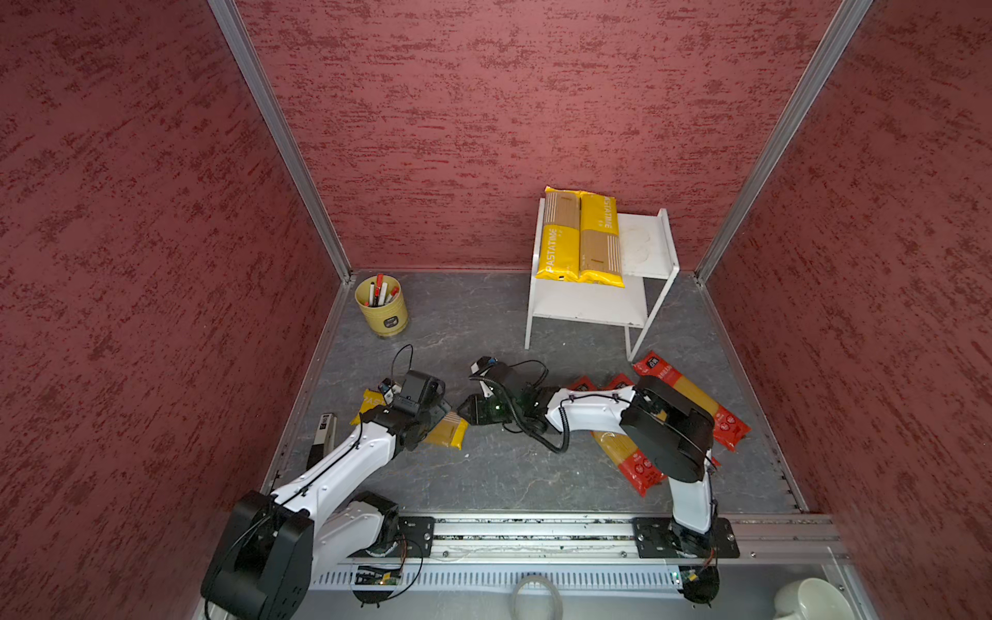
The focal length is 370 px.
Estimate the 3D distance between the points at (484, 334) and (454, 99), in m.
0.597
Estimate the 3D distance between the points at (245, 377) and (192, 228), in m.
0.318
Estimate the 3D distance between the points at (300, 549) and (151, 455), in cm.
38.6
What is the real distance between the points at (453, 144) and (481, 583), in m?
0.955
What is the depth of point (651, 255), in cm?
80.8
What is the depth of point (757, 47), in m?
0.777
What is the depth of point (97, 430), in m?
0.511
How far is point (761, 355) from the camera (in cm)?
100.1
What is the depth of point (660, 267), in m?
0.786
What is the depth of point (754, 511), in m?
0.797
